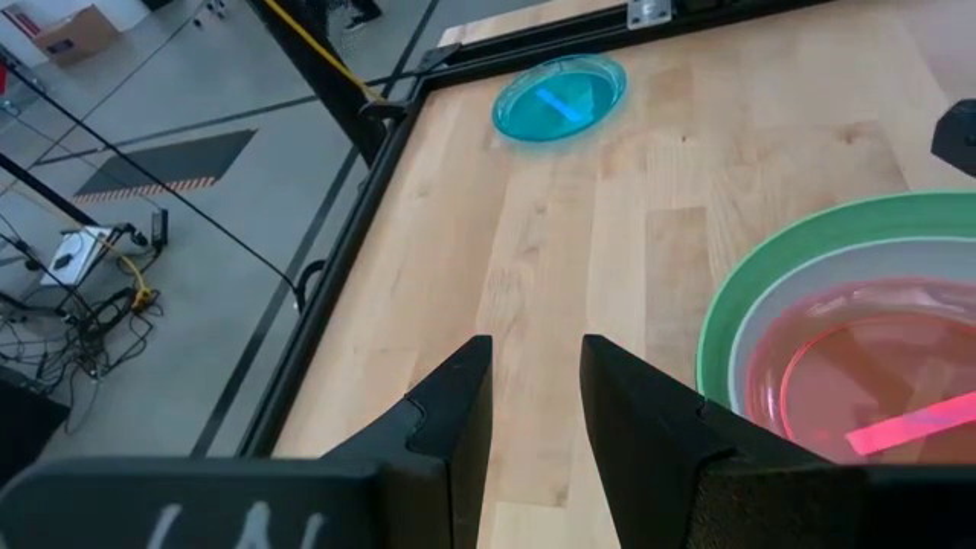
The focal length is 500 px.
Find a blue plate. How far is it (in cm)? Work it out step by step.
Position in the image: (560, 98)
Edges: (497, 129), (621, 67)
Apparent size = √((621 − 497)² + (129 − 67)²) = 139 px
Real size ≈ 16.7 cm
Depth = focal length × real size ÷ apparent size = 500 × 16.7 ÷ 139 = 60.1 cm
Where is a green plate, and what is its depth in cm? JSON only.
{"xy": [917, 214], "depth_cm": 30.9}
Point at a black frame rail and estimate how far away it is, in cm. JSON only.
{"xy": [590, 32], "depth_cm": 65.1}
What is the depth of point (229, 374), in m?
2.039
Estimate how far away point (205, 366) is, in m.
2.119
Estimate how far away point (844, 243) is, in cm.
32.0
